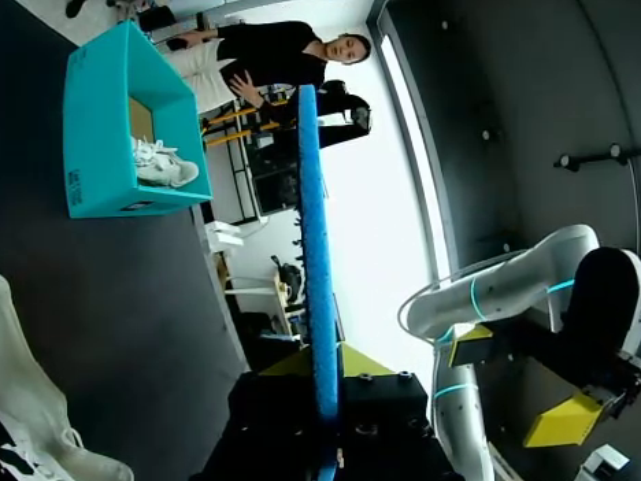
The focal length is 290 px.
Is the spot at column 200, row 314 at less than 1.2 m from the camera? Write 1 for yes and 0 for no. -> 1
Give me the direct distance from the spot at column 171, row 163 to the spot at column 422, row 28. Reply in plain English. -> It's about 3.66 m.
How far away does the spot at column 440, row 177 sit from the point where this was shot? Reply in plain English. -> About 2.90 m.
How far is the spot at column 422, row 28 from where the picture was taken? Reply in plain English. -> Close to 2.72 m.
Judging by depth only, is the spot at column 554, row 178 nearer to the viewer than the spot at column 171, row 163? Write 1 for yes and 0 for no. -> 0
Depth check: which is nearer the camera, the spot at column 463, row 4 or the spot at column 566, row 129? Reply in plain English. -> The spot at column 566, row 129 sits closer.
